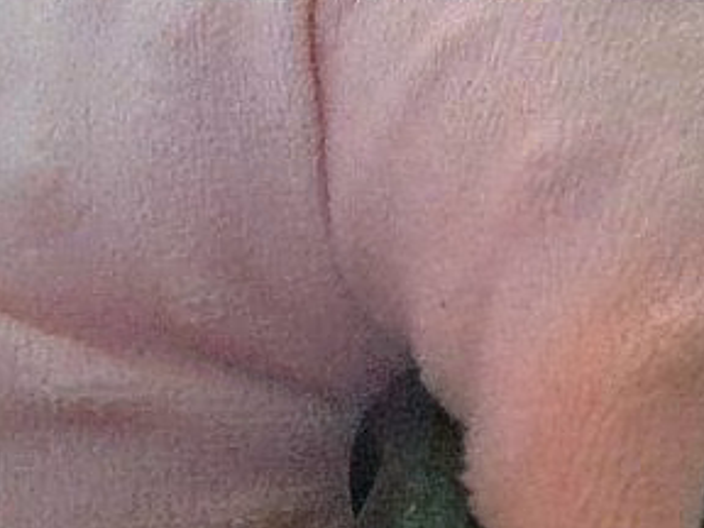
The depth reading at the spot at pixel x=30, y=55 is 0.114 m.
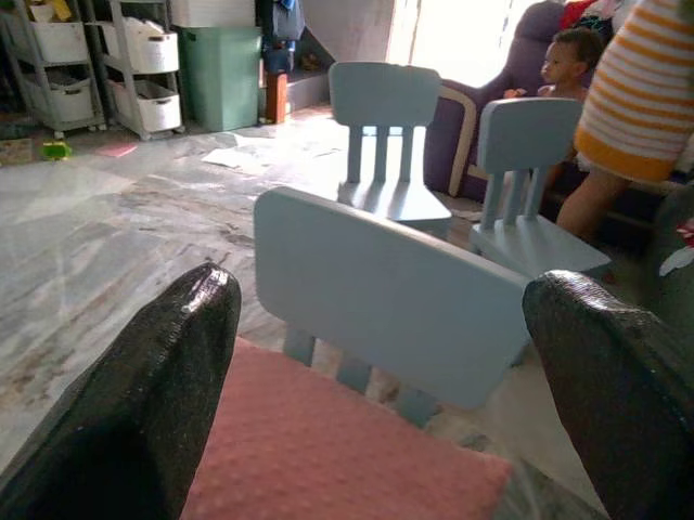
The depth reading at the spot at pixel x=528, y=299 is 0.105 m.
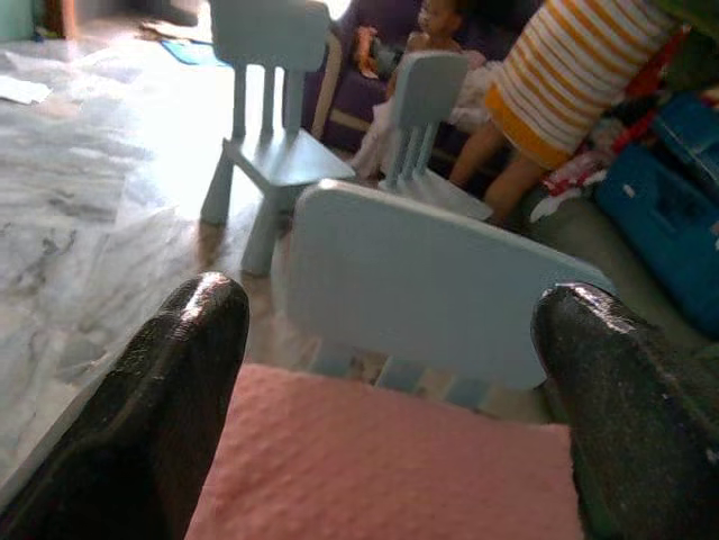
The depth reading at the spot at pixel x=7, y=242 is 1.097 m.
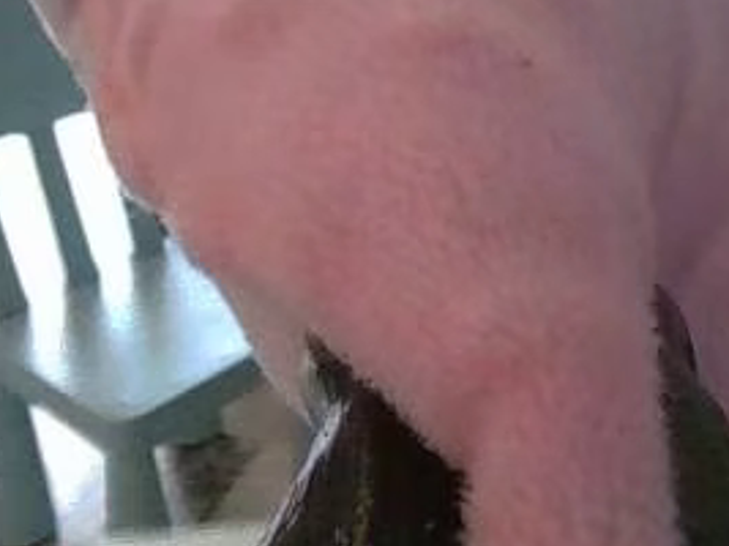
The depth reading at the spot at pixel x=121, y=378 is 1.067 m.
